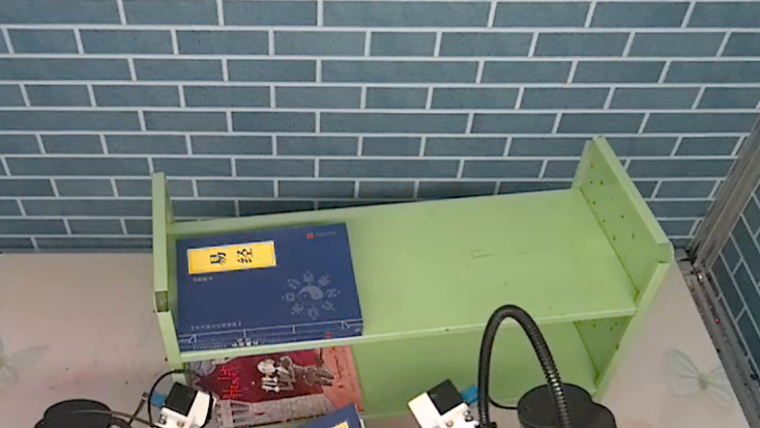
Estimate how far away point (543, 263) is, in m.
0.855
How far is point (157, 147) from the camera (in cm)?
113.4
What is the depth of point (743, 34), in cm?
99.9
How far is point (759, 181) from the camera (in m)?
1.140
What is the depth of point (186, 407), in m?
0.742
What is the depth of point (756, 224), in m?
1.152
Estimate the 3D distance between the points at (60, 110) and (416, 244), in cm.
56.0
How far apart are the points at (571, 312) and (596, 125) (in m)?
0.418
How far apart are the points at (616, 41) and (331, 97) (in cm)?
38.2
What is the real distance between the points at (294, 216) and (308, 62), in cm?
25.7
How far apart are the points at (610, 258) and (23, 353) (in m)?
0.816
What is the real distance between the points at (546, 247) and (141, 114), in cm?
59.5
